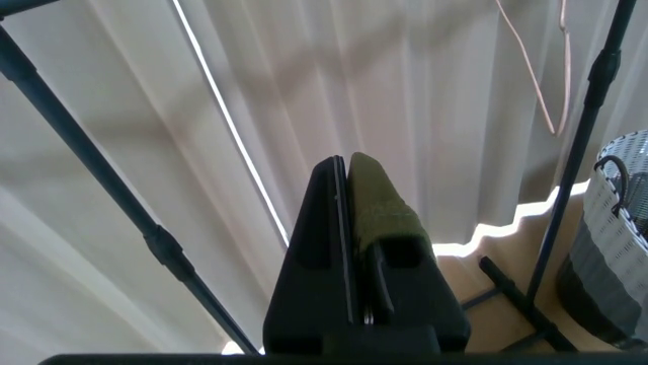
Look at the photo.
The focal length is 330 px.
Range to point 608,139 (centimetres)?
It's 114.1 centimetres away.
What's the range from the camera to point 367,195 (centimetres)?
Depth: 10.3 centimetres.
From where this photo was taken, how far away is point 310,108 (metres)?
It's about 0.678 metres away.
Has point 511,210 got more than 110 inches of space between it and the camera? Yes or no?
no
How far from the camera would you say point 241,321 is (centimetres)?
Point 241,321 sits about 97.8 centimetres away.
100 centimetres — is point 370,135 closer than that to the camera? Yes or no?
yes
